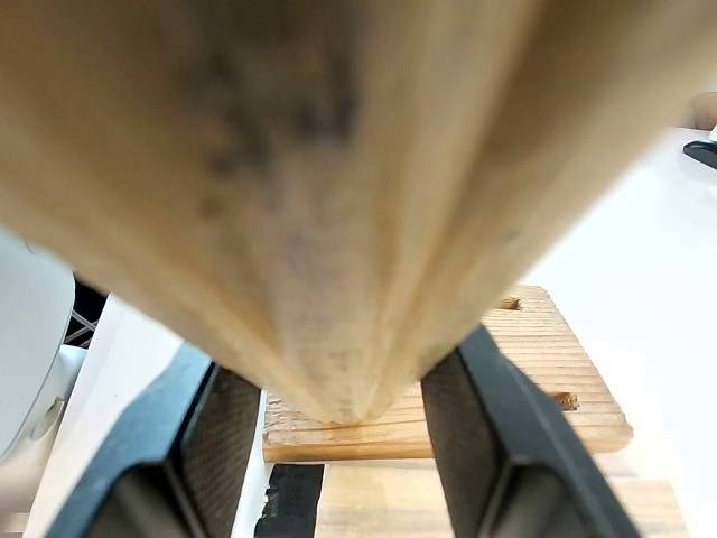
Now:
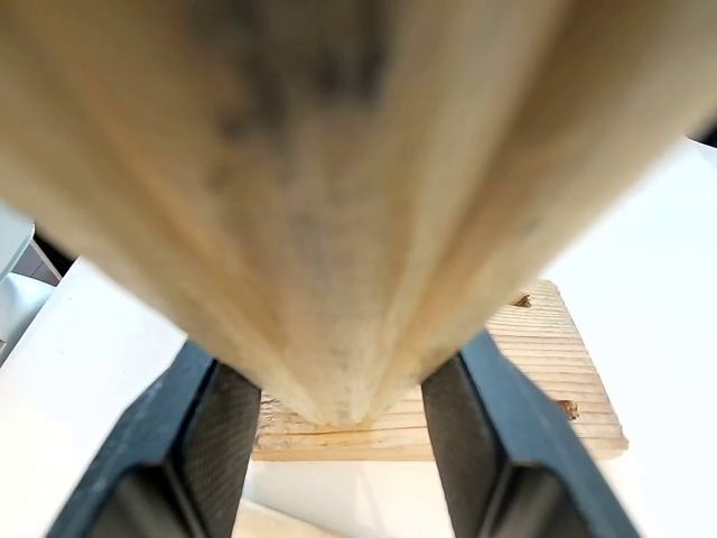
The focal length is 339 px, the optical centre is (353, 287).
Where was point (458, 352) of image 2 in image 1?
on the gripper
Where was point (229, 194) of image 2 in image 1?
moved
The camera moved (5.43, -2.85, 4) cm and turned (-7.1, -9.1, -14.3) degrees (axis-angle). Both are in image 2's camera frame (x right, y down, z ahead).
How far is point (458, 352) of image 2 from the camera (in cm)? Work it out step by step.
Same point in image 1: it moves with the camera, so can't triangulate
Estimated depth: about 7.0 cm
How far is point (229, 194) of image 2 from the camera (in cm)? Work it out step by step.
Same point in image 1: it moved, so can't triangulate
Estimated depth: about 4.2 cm
